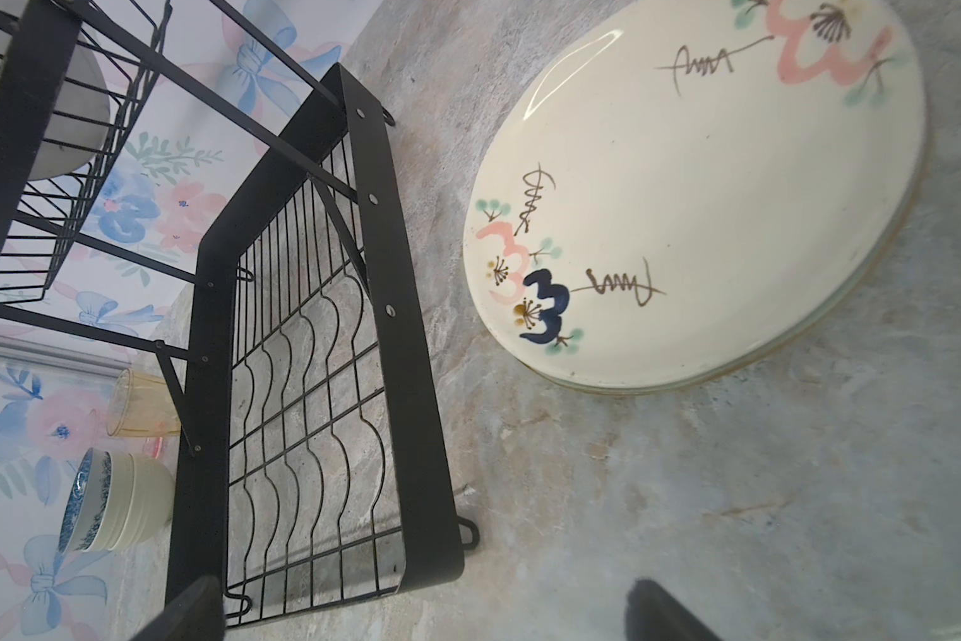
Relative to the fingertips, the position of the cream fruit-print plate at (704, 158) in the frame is higher.
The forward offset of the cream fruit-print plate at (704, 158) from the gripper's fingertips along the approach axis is 6.3 in.
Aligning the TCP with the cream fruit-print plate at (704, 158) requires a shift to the right.
